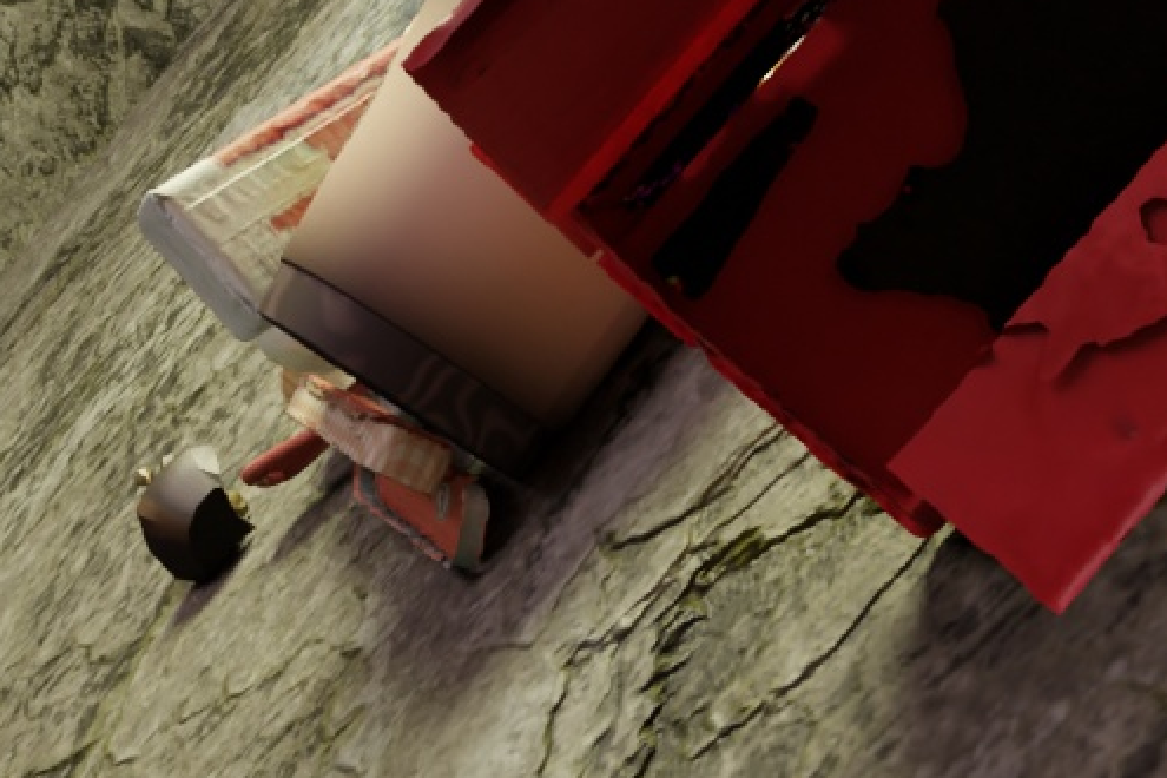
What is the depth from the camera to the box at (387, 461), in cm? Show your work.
Edge pixels: (282, 379), (486, 536)
Real span across the line of sight ≈ 11.0 cm
Apparent span = √((486 − 282)² + (536 − 379)²) = 257 px
Focal length ≈ 2160 px
Depth = focal length × real span ÷ apparent span = 2160 × 11.0 ÷ 257 = 92.5 cm
